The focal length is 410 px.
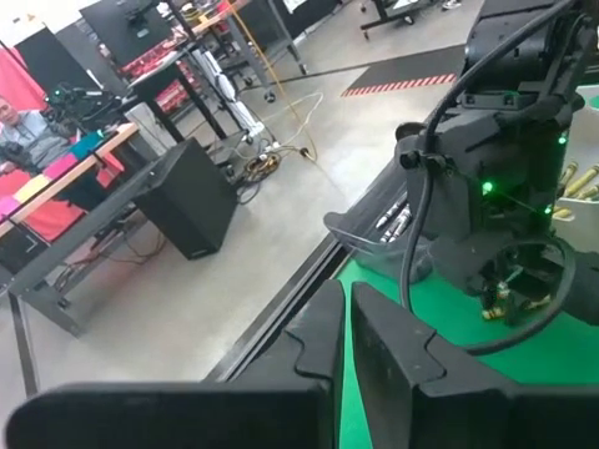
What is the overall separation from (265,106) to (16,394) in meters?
3.233

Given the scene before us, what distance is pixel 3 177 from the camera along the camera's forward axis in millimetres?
2879

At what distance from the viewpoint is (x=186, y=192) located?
2488mm

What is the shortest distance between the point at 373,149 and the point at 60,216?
2258 millimetres

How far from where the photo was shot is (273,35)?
4351 millimetres

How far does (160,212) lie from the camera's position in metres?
2.427

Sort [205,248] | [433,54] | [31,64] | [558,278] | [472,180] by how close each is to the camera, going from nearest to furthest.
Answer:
[472,180] → [558,278] → [205,248] → [433,54] → [31,64]

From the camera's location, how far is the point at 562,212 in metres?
0.386

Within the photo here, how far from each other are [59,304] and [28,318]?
736mm

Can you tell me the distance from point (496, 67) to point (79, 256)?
3369mm

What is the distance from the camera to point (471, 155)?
248 millimetres

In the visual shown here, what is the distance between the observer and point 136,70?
3056 millimetres

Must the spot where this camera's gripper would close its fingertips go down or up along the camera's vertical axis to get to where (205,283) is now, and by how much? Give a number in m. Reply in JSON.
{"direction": "down", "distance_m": 0.326}

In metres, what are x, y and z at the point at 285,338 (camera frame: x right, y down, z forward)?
(-0.003, 0.020, 0.072)

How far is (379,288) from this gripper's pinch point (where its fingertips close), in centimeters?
42.3

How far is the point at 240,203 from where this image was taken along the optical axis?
2934mm

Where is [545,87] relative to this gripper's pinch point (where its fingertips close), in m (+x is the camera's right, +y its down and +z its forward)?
(0.141, -0.106, 0.138)

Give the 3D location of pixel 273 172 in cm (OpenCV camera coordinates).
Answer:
(-19.0, -38.8, 305.0)

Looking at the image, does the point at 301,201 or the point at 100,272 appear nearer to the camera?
the point at 301,201

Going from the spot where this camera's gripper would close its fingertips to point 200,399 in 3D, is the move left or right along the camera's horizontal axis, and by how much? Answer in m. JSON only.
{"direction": "left", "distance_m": 0.022}

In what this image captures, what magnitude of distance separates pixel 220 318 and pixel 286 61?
3.953 m

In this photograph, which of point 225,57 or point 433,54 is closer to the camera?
point 433,54

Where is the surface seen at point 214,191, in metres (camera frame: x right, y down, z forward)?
(-0.574, -0.223, 2.748)

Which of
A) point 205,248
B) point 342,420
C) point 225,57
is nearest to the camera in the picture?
point 342,420

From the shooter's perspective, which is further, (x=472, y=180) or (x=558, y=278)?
(x=558, y=278)

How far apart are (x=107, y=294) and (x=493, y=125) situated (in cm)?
308.1

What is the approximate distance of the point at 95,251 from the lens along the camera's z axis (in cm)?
309.6
